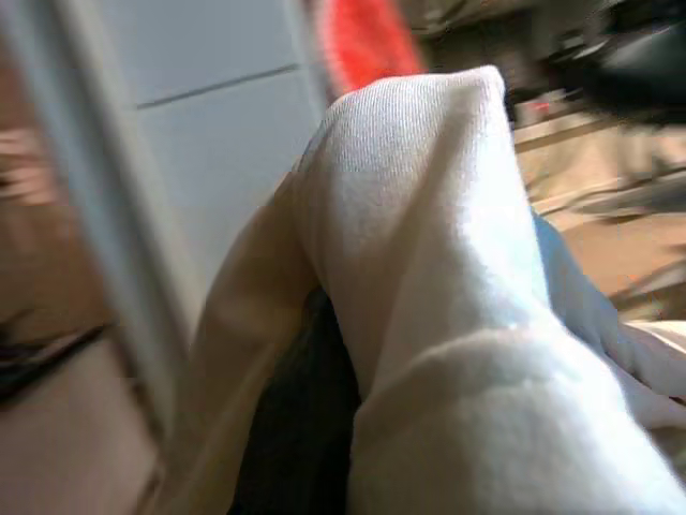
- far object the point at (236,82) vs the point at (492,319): The point at (236,82).
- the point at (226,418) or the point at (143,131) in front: The point at (226,418).
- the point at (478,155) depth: 2.6 inches.
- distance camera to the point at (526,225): 2.6 inches.
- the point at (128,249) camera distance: 13.0 inches.
